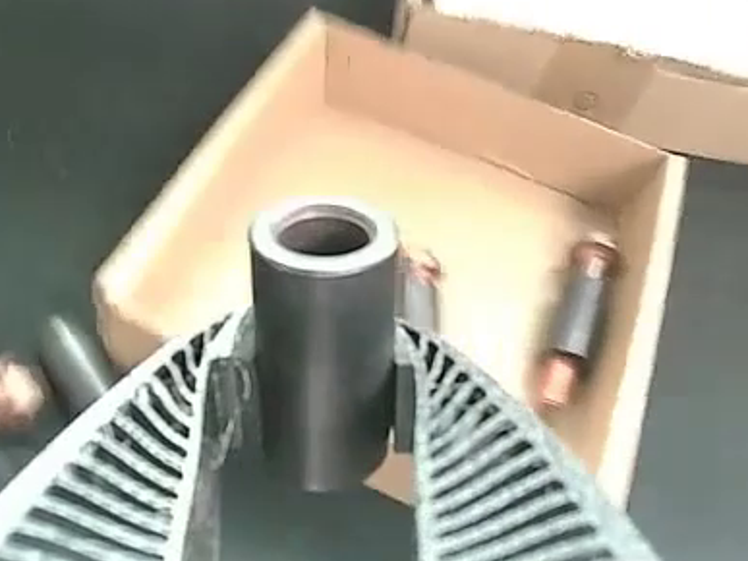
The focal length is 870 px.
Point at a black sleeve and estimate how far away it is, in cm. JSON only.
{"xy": [325, 306], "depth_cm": 11.0}
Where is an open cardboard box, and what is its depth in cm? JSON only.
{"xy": [638, 298], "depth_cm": 28.9}
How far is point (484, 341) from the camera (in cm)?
30.5
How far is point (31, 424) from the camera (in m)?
0.269
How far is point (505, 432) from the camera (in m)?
0.104
